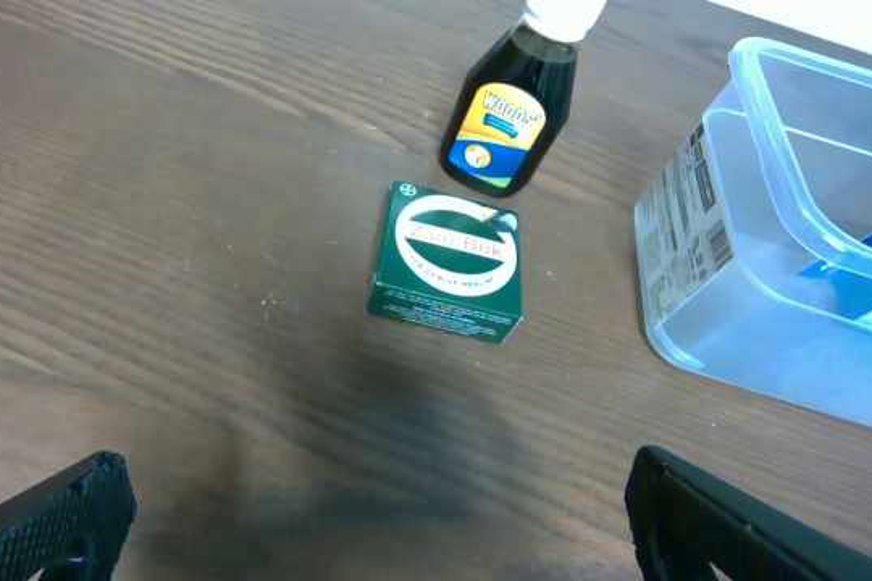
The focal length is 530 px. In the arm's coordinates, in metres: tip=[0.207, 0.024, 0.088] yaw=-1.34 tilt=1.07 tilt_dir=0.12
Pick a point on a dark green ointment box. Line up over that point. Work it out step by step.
Dark green ointment box: pixel (448, 273)
Spot straight below the gripper: (303, 557)
Offset right in the picture ≈ 0.051 m
Offset up in the picture ≈ 0.108 m
Picture right, in the arm's axes = (cos(yaw), sin(yaw)) = (cos(-1.34), sin(-1.34)) = (0.229, -0.973)
Picture up, in the arm's axes = (-sin(yaw), cos(yaw)) = (0.973, 0.229)
Move = offset right * picture right + offset up * picture up = 0.051 * (0.229, -0.973) + 0.108 * (0.973, 0.229) = (0.117, -0.025) m
New position = tip + move = (0.207, 0.024) + (0.117, -0.025) = (0.324, -0.001) m
Length of the move = sqrt(0.117^2 + (-0.025)^2) = 0.120 m
Already lined up (within 0.02 m)? 0.120 >= 0.02, so no
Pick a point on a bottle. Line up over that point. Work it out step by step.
Bottle: pixel (512, 107)
Spot straight below the gripper: (303, 557)
Offset right in the picture ≈ 0.080 m
Offset up in the picture ≈ 0.187 m
Picture right, in the arm's axes = (cos(yaw), sin(yaw)) = (cos(-1.34), sin(-1.34)) = (0.229, -0.973)
Picture up, in the arm's axes = (-sin(yaw), cos(yaw)) = (0.973, 0.229)
Move = offset right * picture right + offset up * picture up = 0.080 * (0.229, -0.973) + 0.187 * (0.973, 0.229) = (0.200, -0.035) m
New position = tip + move = (0.207, 0.024) + (0.200, -0.035) = (0.407, -0.011) m
Length of the move = sqrt(0.200^2 + (-0.035)^2) = 0.203 m
Already lined up (within 0.02 m)? 0.203 >= 0.02, so no
